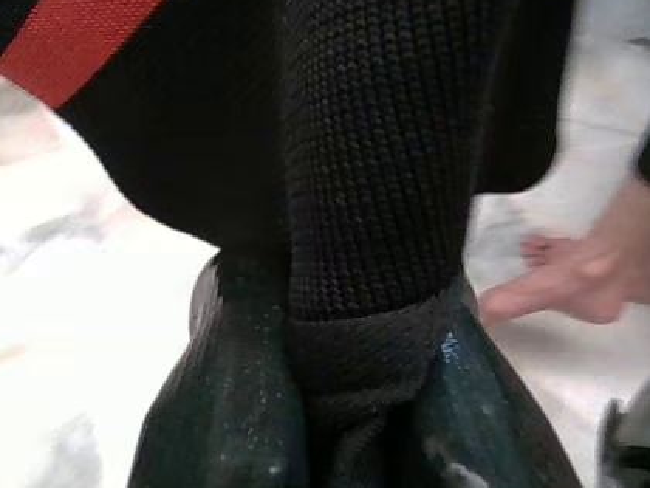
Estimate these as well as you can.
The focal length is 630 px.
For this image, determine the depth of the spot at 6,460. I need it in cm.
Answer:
It's 84.6 centimeters away.
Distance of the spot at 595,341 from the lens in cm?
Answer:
About 95.1 centimeters from the camera.
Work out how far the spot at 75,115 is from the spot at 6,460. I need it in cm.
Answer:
It comes to 91.8 centimeters.
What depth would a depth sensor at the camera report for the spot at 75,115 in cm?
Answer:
Around 8.8 centimeters.
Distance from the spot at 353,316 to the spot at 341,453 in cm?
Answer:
approx 1.4 centimeters
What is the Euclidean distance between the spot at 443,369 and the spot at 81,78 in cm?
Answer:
approx 6.1 centimeters
